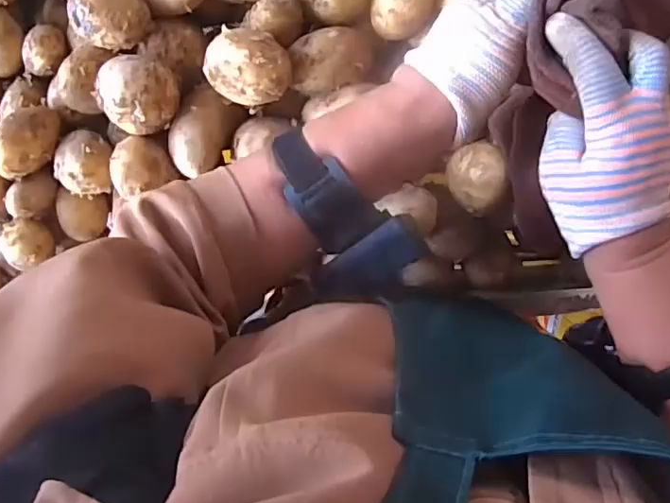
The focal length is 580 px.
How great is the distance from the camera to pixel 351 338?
0.820 ft

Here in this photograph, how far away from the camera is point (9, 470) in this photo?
14.6cm

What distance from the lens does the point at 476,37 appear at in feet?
0.965

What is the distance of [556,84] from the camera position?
0.950 ft

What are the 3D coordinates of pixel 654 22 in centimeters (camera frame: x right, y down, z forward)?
(21.2, -15.3, 32.5)

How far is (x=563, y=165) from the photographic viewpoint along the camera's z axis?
300 millimetres

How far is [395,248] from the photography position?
0.342m

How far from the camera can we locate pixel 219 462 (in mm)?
160

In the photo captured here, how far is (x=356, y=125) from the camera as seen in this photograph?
0.318m

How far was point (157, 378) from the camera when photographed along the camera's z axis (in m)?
0.226

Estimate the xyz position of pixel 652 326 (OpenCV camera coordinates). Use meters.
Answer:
(0.188, 0.048, 0.310)
